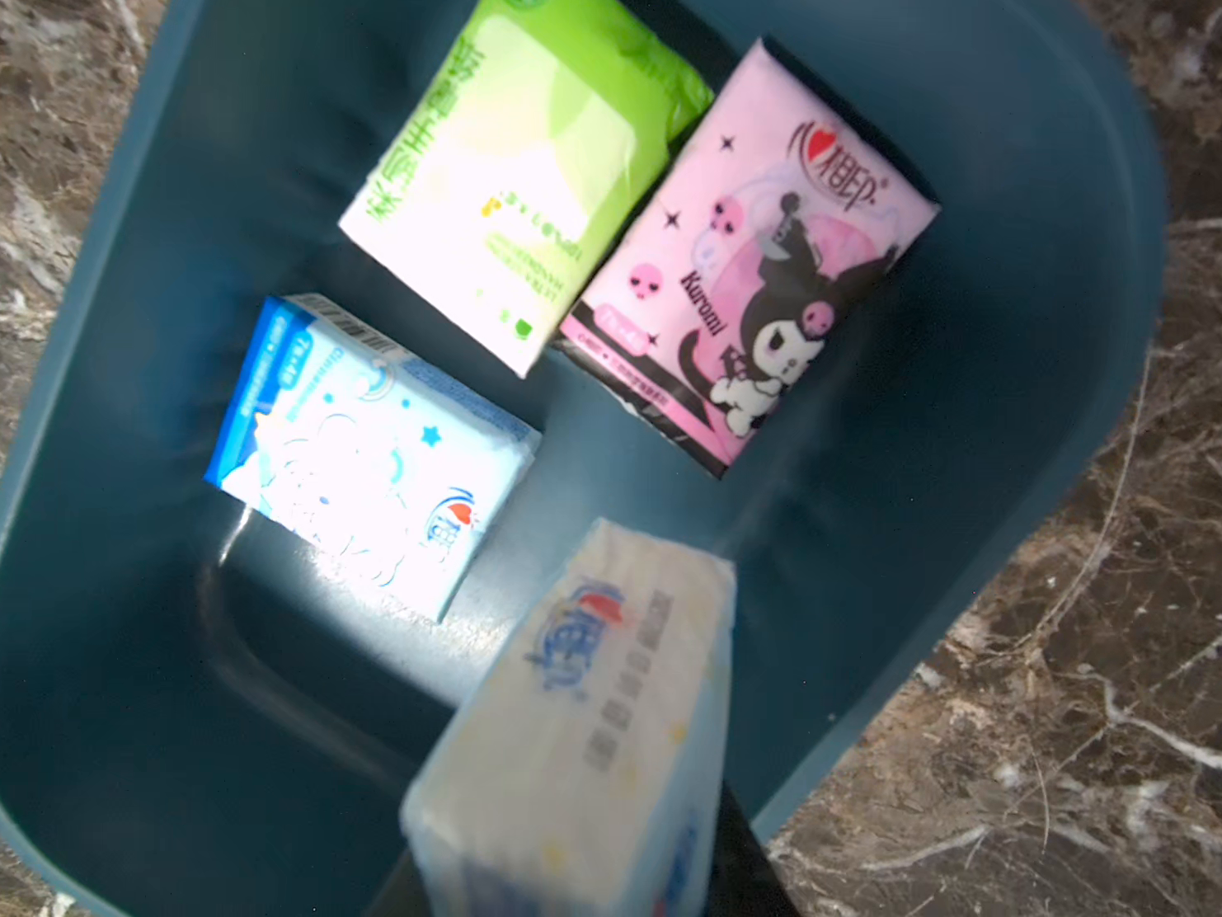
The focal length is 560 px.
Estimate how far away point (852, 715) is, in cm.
10.7
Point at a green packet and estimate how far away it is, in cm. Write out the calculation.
Location: (491, 207)
Edge pixels: (432, 83), (627, 216)
Apparent size = √((627 − 432)² + (216 − 83)²) = 236 px
Actual size ≈ 4.8 cm
Distance from the camera = focal length × actual size / apparent size = 560 × 4.8 / 236 = 11.4 cm
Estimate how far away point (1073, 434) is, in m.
0.095
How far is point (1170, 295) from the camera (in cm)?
14.7
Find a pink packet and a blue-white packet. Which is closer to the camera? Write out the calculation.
Pink packet: at (782, 218), depth ≈ 11.7 cm
Blue-white packet: at (364, 448), depth ≈ 13.9 cm
Depths: 11.7 < 13.9
Closer to the camera: pink packet
